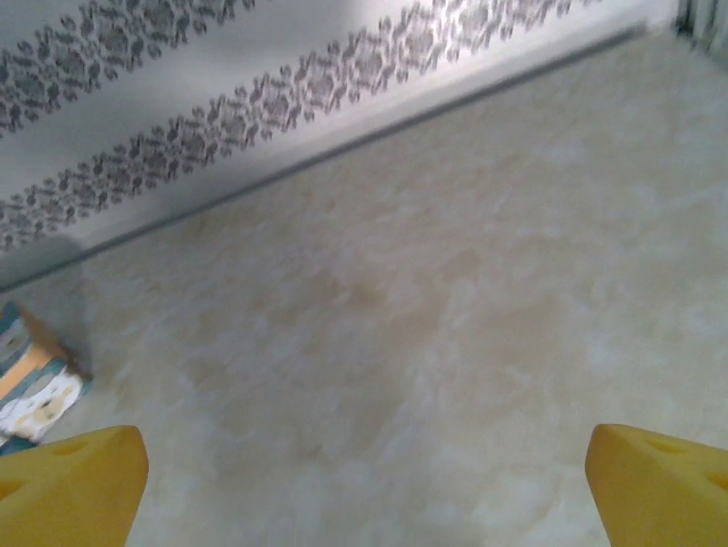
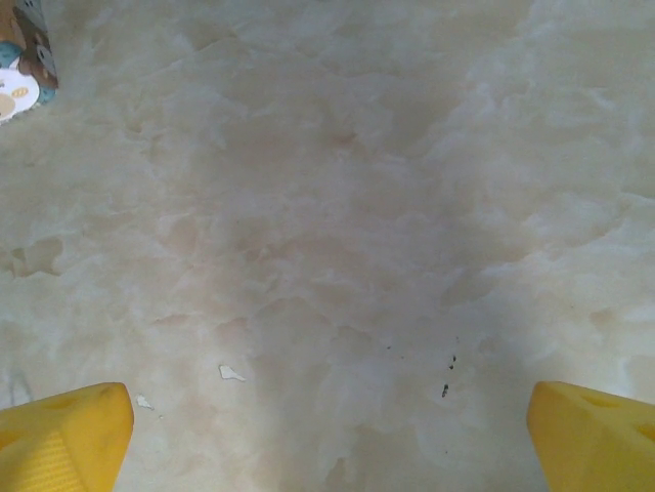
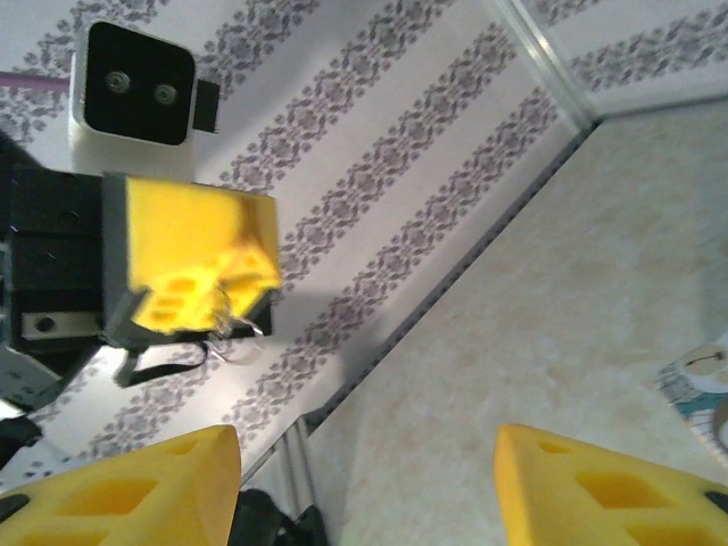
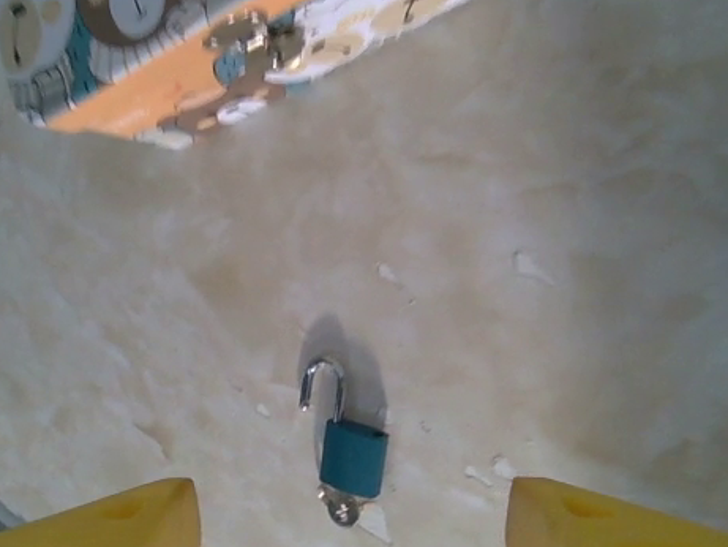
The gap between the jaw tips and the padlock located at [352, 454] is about 6in.
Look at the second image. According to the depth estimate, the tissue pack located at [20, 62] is 11in from the camera.
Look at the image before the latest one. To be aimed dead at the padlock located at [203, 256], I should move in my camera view up.
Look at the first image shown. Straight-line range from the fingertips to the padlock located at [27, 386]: 17in.
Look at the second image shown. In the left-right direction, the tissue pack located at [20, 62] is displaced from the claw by 8in to the left.
